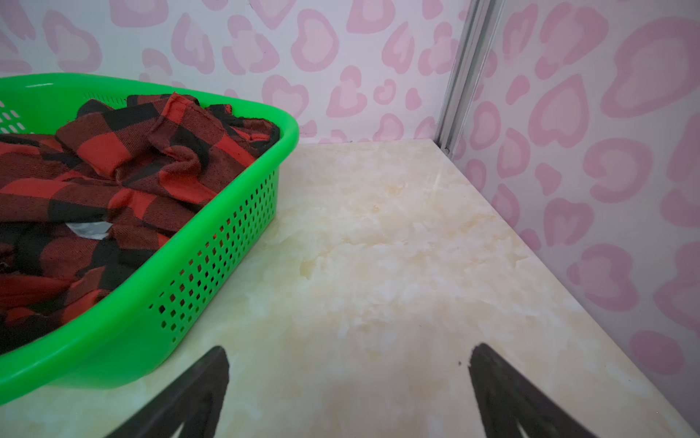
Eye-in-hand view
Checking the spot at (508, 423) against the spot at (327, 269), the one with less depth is the spot at (508, 423).
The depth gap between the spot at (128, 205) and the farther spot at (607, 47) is 3.1 cm.
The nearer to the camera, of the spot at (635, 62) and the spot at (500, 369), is the spot at (500, 369).
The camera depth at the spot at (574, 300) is 22.0 cm.
